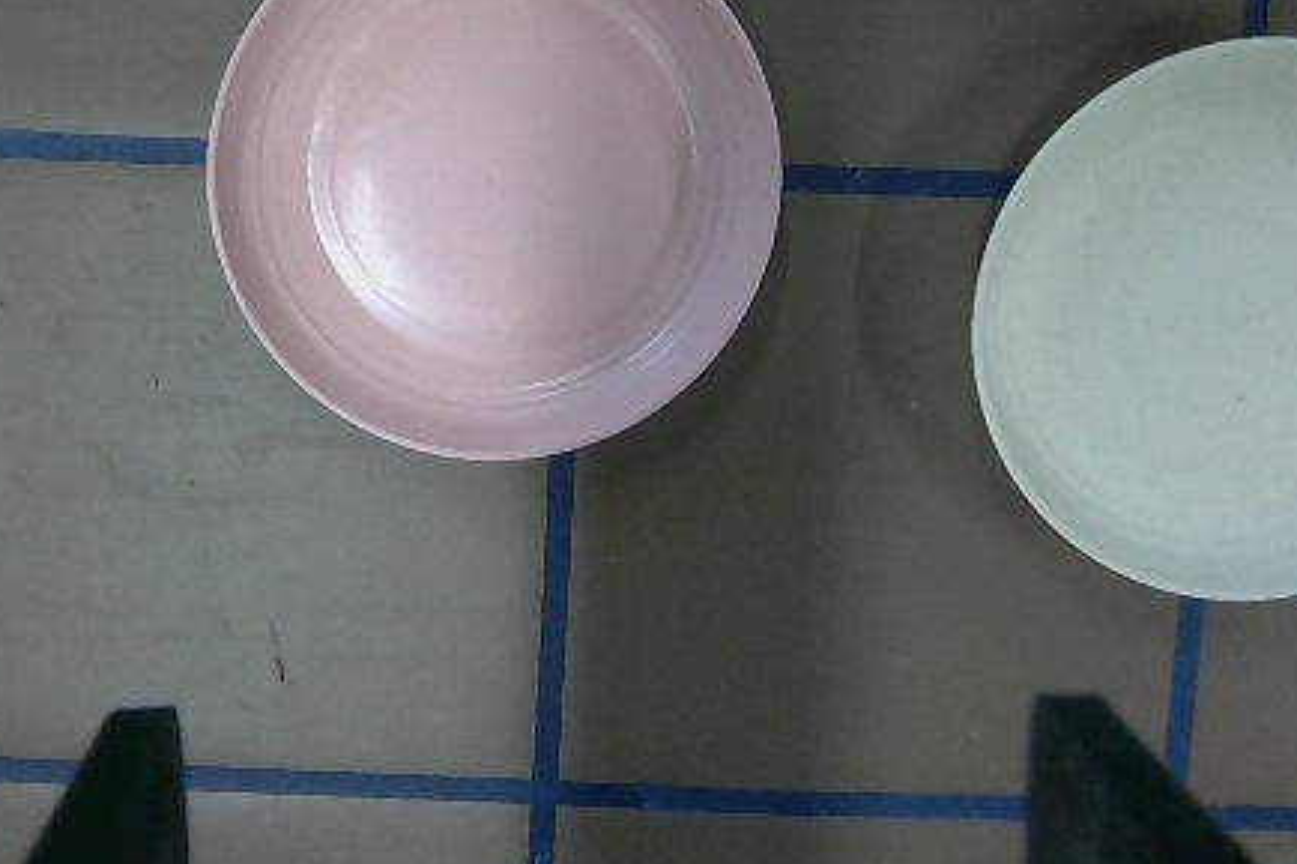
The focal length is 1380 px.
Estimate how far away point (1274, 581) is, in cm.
49.6
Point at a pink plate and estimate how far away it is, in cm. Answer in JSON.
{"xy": [494, 171], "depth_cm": 50.3}
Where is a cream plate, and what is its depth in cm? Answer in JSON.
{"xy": [1214, 312], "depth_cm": 50.4}
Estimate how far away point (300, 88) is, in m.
0.492
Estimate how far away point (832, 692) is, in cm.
52.5
